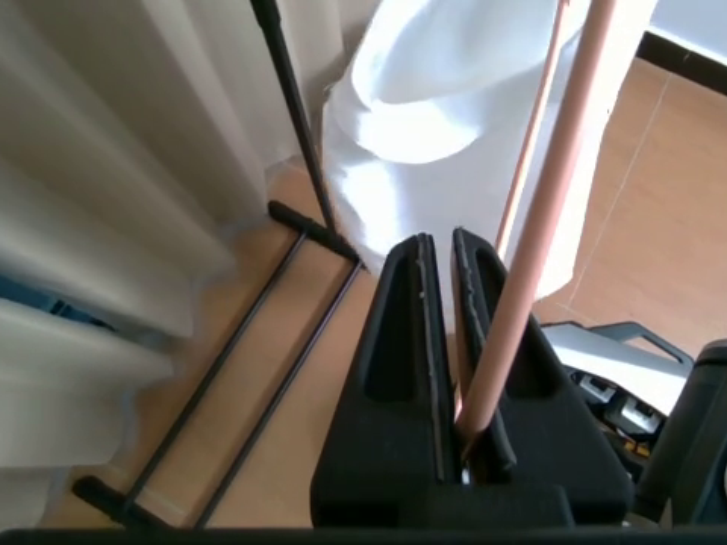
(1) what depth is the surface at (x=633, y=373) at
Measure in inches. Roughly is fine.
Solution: 34 inches
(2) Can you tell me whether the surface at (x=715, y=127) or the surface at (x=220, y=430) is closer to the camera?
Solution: the surface at (x=220, y=430)
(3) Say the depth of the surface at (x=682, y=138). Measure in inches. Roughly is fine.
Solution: 53 inches
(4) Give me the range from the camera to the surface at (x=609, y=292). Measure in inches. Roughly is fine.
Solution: 48 inches
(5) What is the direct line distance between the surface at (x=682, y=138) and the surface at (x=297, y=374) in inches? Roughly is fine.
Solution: 50 inches
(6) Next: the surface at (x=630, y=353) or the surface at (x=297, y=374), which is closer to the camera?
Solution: the surface at (x=630, y=353)
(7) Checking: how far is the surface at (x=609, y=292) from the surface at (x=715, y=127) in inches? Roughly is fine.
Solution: 25 inches
